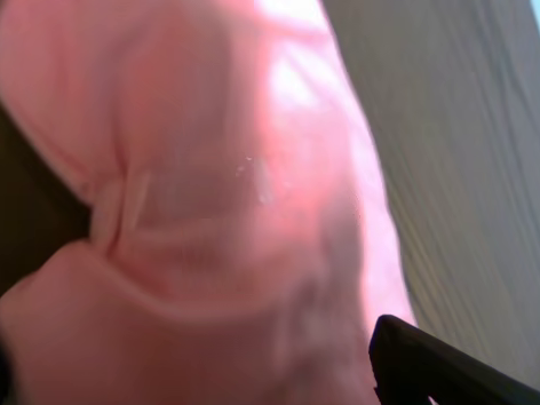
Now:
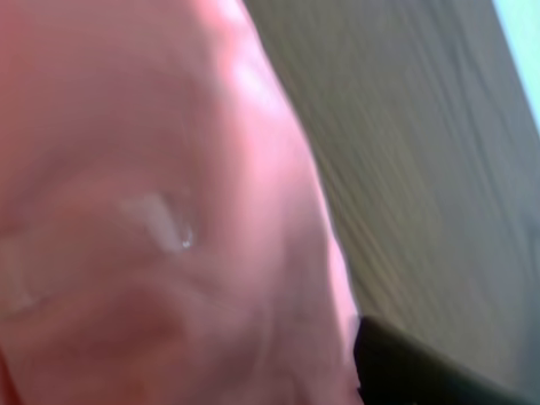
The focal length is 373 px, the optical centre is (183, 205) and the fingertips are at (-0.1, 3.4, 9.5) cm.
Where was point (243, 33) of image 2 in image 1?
[324, 41]
